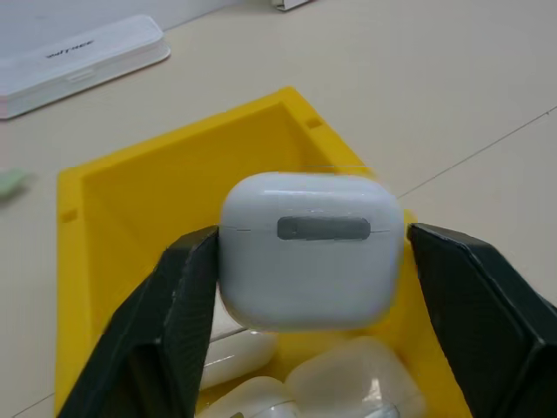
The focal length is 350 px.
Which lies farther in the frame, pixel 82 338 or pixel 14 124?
pixel 14 124

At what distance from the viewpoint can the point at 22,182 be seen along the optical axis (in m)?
0.30

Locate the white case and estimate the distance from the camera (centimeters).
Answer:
(309, 249), 8.7 centimeters

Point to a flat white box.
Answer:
(79,61)

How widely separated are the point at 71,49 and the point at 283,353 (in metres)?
0.45

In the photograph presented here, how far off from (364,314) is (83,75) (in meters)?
0.43

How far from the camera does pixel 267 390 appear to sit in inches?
5.61

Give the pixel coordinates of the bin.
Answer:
[164,173]

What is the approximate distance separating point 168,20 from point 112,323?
0.52 m

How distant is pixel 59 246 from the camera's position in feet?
0.45

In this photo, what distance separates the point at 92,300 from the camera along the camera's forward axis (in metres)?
0.12

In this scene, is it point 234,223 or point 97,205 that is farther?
point 97,205

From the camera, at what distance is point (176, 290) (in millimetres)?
63

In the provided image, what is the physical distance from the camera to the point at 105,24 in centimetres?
45.7

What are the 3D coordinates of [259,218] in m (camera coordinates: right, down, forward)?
(-0.004, 0.002, 0.086)

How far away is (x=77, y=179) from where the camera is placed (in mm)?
160

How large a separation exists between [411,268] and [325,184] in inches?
1.43

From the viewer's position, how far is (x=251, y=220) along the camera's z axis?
86 millimetres

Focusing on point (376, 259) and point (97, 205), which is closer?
point (376, 259)

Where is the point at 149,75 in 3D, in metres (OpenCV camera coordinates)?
(-0.154, -0.163, 0.412)
